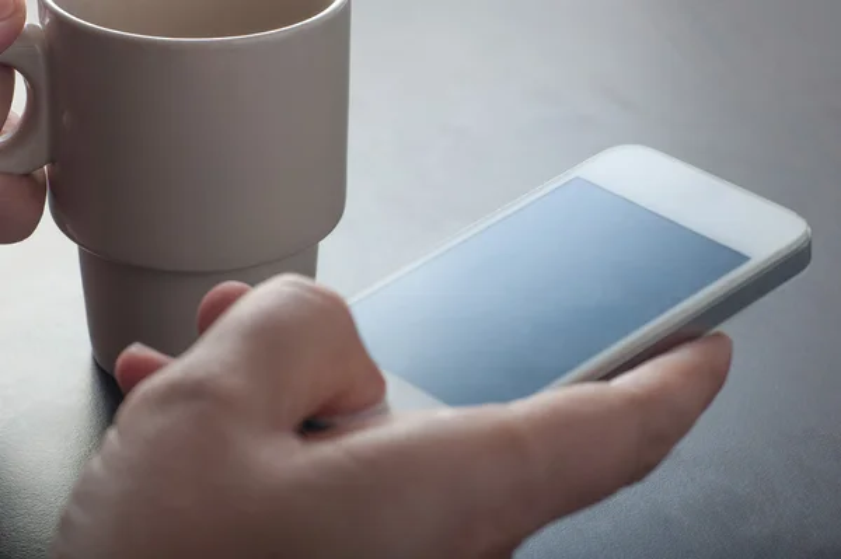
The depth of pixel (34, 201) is 45.6cm.
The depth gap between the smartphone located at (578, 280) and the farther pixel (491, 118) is 14.7cm.
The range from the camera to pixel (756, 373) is 47.6cm.
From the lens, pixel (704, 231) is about 44.8cm away.
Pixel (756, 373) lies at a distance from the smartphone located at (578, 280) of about 6.6cm.
